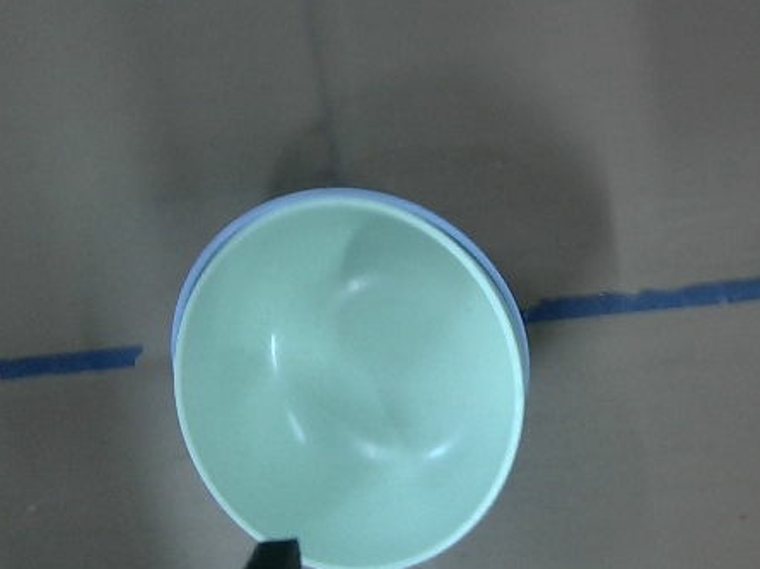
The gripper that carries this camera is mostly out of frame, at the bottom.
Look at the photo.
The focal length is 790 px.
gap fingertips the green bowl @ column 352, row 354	19.5 centimetres
